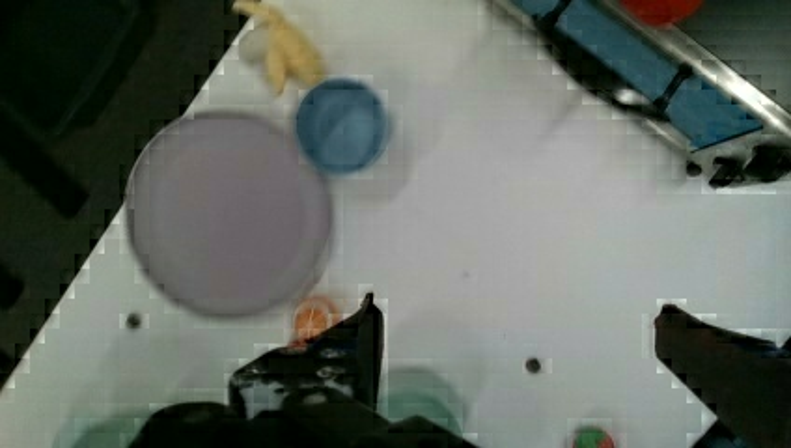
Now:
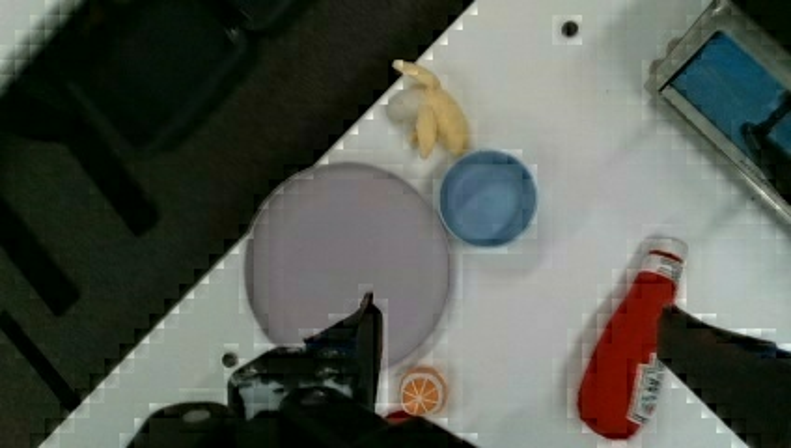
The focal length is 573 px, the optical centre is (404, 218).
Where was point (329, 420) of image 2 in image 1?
on the gripper
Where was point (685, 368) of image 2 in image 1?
on the gripper
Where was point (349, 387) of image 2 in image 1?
on the gripper
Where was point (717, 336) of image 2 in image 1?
on the gripper
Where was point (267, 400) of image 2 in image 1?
on the gripper
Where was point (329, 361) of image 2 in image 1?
on the gripper
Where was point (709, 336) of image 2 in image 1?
on the gripper
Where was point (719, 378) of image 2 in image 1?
on the gripper
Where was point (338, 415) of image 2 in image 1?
on the gripper
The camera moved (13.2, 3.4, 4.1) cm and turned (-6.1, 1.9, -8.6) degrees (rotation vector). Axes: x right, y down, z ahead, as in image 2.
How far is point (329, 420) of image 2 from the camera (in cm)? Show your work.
In image 1: it moves with the camera, so can't triangulate
Estimated depth: about 9.4 cm
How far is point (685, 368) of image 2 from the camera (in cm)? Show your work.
In image 1: it moves with the camera, so can't triangulate
Estimated depth: about 15.3 cm
